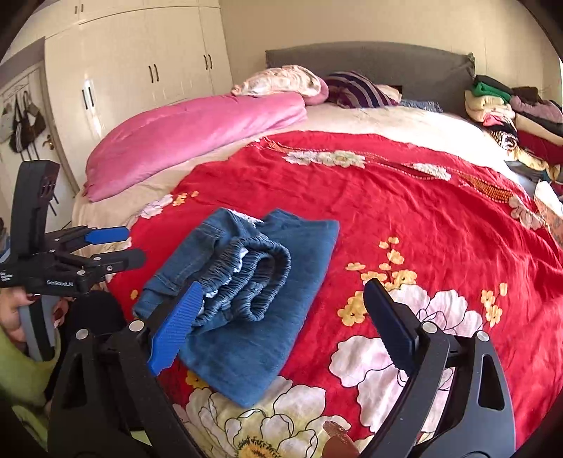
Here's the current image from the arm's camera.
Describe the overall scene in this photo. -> This is a bedroom with a bed covered by a red bedspread with large pale flowers. Folded blue clothing lies on the bed, with a long pink pillow along one side and stacks of folded fabric at the far right. Black gripper parts are visible in the foreground, and a hand holds another black device at the left.
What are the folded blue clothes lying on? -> A red floral bedspread
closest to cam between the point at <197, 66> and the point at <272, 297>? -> point at <272, 297>
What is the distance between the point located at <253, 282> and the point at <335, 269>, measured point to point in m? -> 0.098
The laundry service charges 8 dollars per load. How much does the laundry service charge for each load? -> 8 dollars
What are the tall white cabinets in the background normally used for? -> Storing clothes and belongings
